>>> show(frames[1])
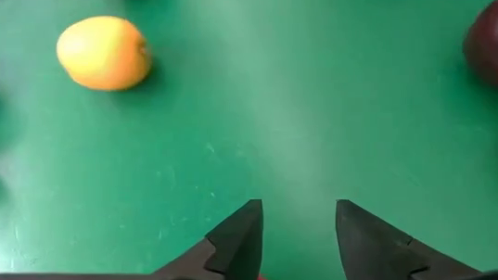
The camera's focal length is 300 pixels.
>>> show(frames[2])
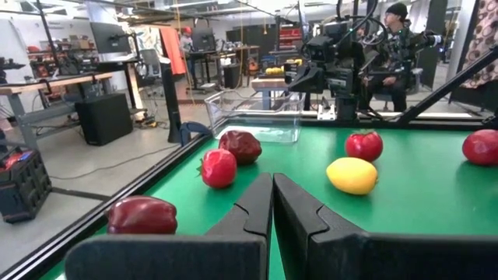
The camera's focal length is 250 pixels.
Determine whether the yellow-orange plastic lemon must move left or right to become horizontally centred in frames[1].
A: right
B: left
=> A: right
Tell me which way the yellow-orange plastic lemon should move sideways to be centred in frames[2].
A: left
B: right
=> A: left
